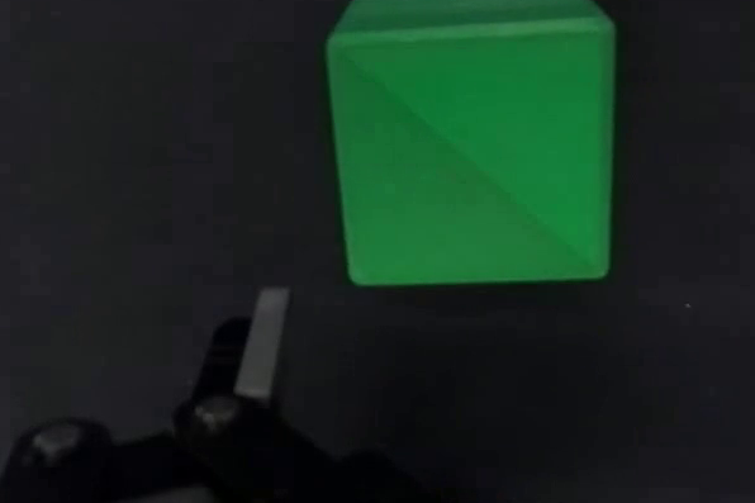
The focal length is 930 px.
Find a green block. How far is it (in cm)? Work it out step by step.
Position in the image: (474, 151)
Opposite edges: (333, 138), (613, 129)
Span in pixels = sqrt((613 - 333)^2 + (138 - 129)^2) = 280 px
Physical span ≈ 5.0 cm
Distance from the camera = focal length * physical span / span in pixels = 930 * 5.0 / 280 = 16.6 cm
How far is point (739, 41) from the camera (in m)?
0.214
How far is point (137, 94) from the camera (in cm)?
23.1
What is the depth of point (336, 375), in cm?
26.0
